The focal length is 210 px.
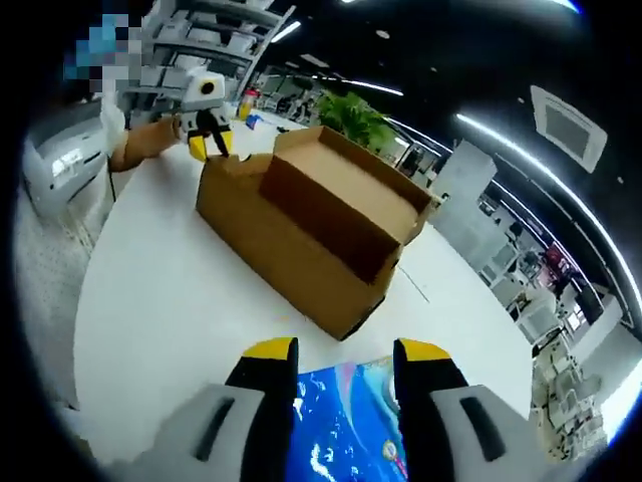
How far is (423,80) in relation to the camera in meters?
2.821

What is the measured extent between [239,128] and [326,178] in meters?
0.695

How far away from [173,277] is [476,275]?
3.536 ft

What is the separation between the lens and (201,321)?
0.557ft

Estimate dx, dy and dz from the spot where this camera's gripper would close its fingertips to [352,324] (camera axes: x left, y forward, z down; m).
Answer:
(-0.004, 0.096, 0.034)

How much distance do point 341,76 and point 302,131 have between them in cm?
564.8

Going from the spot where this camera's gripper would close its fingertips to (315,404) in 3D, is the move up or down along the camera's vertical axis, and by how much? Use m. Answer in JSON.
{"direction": "down", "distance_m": 0.059}

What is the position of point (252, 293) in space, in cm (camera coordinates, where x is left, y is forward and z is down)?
(10.3, 23.4, 5.8)

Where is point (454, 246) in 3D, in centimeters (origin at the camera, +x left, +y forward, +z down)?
(-67.2, 109.0, 0.9)

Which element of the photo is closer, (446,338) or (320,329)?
(320,329)

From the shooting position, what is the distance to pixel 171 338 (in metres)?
0.136

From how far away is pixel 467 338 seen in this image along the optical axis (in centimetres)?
38.5

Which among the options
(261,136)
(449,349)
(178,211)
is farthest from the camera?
(261,136)

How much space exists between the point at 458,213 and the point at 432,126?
477.5 centimetres

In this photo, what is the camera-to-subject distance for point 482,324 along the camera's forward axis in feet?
1.564

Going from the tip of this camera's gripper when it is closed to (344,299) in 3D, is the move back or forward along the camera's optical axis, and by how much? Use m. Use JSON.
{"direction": "forward", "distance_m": 0.088}

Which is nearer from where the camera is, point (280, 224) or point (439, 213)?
point (280, 224)

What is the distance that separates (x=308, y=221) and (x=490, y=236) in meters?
1.060

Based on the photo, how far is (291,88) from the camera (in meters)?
4.441

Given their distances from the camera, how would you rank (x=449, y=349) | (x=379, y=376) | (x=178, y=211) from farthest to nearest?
(x=449, y=349) → (x=178, y=211) → (x=379, y=376)

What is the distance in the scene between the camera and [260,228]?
0.758ft

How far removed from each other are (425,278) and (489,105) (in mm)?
3536

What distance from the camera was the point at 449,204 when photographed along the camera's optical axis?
113.7cm

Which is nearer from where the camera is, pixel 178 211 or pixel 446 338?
pixel 178 211

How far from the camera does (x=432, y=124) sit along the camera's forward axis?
174.68 inches

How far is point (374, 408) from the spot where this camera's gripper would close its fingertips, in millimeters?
85

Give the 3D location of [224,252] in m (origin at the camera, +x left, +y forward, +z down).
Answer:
(0.154, 0.255, 0.010)
